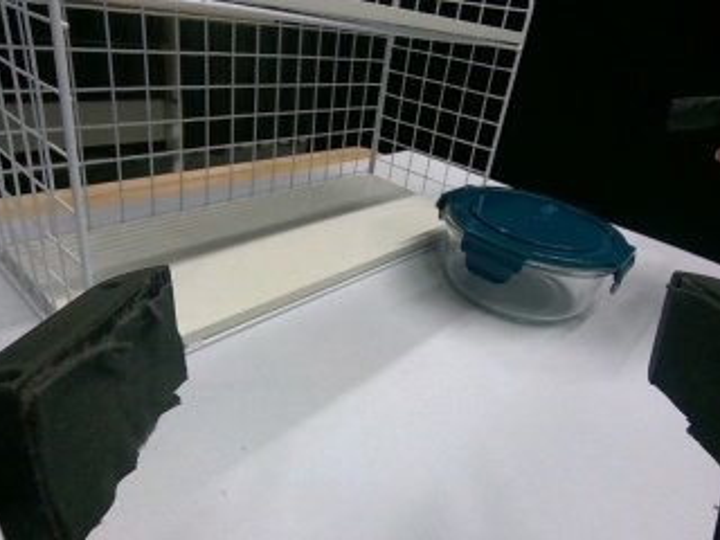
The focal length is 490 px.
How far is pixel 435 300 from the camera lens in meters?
0.394

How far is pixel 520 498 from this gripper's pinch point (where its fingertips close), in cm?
17.8

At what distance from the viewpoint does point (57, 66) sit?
184 millimetres

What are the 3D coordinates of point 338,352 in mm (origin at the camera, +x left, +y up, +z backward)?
(14, -53, -319)

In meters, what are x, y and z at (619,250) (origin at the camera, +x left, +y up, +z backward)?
(-0.200, 0.015, -0.371)

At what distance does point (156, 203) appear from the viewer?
0.449 m

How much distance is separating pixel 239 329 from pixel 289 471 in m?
0.113

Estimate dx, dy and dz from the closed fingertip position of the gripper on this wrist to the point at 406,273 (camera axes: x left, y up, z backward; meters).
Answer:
(-0.029, 0.005, -0.314)

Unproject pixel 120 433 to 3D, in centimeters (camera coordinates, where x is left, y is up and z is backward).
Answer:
(3.3, -2.2, -6.7)

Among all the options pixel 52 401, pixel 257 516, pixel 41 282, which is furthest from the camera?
pixel 41 282

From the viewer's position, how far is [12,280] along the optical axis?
33.2 centimetres

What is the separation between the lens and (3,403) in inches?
2.01

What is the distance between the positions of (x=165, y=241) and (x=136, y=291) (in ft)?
1.077

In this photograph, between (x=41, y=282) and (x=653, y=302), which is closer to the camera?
(x=41, y=282)

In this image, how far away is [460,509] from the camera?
0.228 metres

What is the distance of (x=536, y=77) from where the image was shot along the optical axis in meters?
0.809

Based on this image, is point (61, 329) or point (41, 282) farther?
point (41, 282)

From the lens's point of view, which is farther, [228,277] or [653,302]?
[653,302]

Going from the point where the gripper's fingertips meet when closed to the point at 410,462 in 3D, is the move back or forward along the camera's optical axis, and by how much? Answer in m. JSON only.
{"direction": "forward", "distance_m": 0.135}

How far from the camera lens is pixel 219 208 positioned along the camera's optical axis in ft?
1.477

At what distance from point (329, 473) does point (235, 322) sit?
123 mm

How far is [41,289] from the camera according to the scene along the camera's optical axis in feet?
1.002

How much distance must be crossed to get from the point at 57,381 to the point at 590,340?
386 millimetres

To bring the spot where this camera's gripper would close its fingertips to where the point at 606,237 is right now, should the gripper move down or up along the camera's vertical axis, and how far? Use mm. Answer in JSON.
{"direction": "up", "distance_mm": 34}

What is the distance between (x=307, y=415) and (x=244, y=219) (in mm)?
222

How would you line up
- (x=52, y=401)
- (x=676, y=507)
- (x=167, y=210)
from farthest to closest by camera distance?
1. (x=167, y=210)
2. (x=676, y=507)
3. (x=52, y=401)
